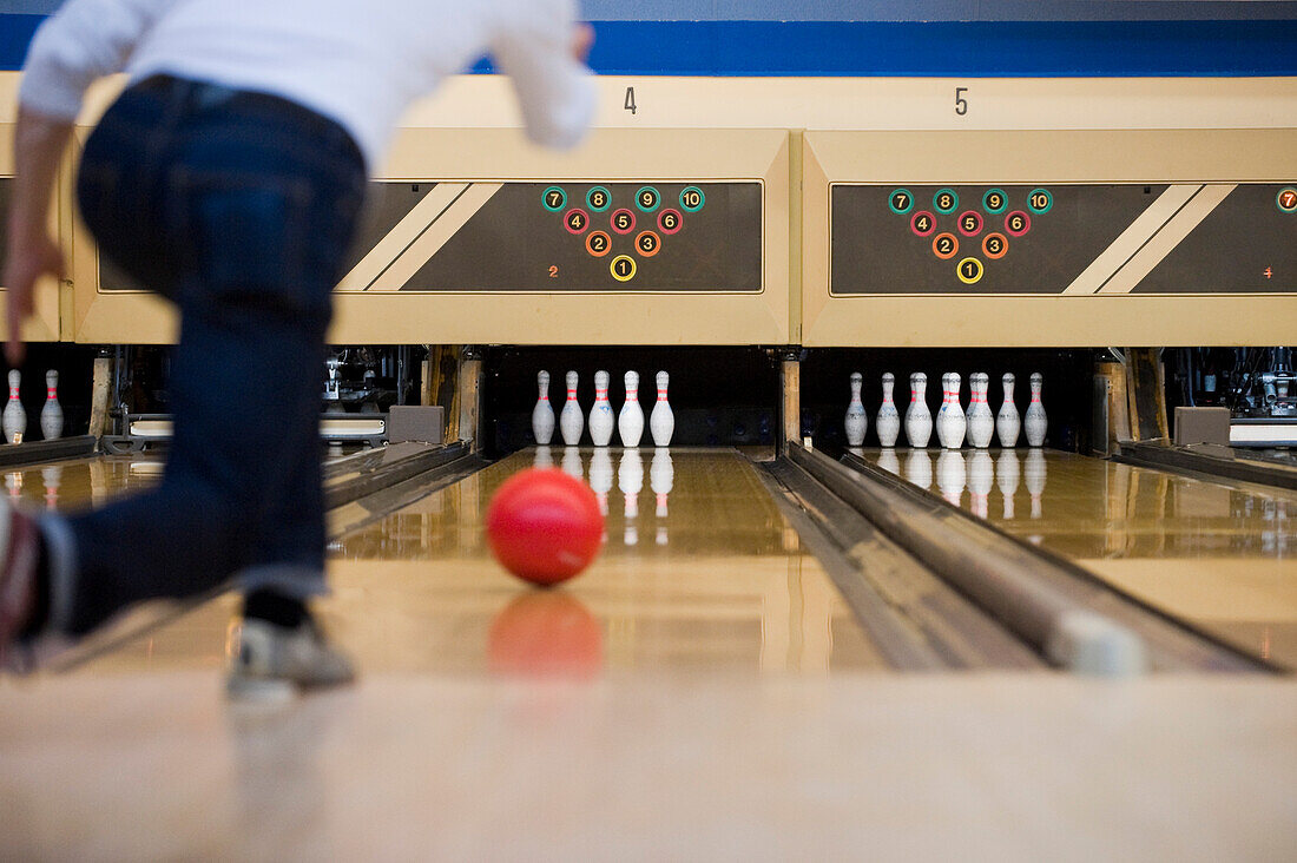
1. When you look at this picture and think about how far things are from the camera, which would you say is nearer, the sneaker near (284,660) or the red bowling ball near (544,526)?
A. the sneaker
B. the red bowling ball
A.
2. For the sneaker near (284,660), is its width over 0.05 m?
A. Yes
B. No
A.
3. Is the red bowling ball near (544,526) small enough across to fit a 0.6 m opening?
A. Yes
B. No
A.
